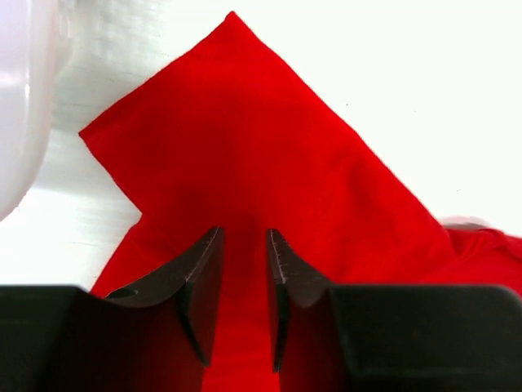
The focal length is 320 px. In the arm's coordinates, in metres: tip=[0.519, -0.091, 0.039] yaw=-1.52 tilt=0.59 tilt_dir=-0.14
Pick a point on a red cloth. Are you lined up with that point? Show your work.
Red cloth: pixel (225, 142)
Where the gripper would land: (239, 217)
Gap right in the picture: about -0.007 m
Gap up in the picture: about 0.039 m
Picture right, in the arm's axes = (cos(yaw), sin(yaw)) = (cos(-1.52), sin(-1.52)) = (0.051, -0.999)
Picture up, in the arm's axes = (-sin(yaw), cos(yaw)) = (0.999, 0.051)
Move = gap right * picture right + gap up * picture up = -0.007 * (0.051, -0.999) + 0.039 * (0.999, 0.051) = (0.039, 0.009) m
Goal = tip + move = (0.519, -0.091) + (0.039, 0.009) = (0.558, -0.082) m
Distance to move = sqrt(0.039^2 + 0.009^2) = 0.040 m
Lined up (within 0.02 m)? 0.040 >= 0.02, so no
